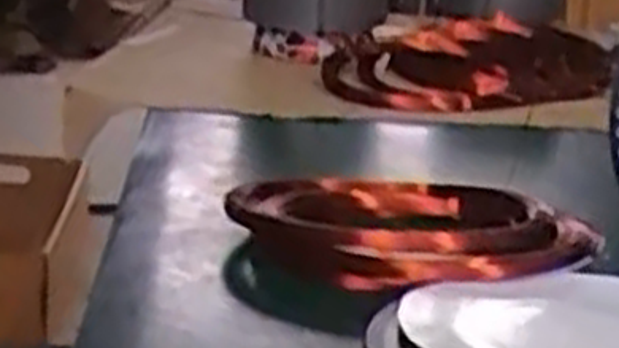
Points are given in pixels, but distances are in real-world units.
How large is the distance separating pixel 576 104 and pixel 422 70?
0.179m

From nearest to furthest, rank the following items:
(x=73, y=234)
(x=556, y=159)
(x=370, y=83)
(x=556, y=159), (x=370, y=83), (x=73, y=234)

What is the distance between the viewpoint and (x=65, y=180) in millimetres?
2480

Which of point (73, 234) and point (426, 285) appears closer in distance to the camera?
point (426, 285)

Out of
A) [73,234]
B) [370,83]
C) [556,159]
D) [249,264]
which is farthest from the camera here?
[73,234]

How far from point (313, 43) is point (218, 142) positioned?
28.7 centimetres

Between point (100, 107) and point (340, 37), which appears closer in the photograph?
point (100, 107)

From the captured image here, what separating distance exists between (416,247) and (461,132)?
1.446ft

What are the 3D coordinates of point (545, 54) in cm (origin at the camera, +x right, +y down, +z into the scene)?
(25.2, -12.8, 132.3)

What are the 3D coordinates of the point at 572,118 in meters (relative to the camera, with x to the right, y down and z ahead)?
(0.254, -0.054, 1.193)

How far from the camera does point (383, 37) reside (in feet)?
4.496

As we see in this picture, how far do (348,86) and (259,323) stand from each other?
0.609 meters

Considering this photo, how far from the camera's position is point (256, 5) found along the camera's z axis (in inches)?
54.27

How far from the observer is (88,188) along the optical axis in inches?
98.47

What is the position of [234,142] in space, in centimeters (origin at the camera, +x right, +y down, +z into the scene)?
(-6.9, -2.9, 115.2)

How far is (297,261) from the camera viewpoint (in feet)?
2.488

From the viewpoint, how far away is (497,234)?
0.768 metres

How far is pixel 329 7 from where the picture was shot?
1355 millimetres

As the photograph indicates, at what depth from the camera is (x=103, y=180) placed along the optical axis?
2.502 m

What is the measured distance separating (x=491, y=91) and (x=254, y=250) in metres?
0.585

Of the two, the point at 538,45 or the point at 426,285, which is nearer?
the point at 426,285

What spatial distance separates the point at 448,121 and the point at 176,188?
358 mm

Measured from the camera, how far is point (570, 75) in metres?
1.302
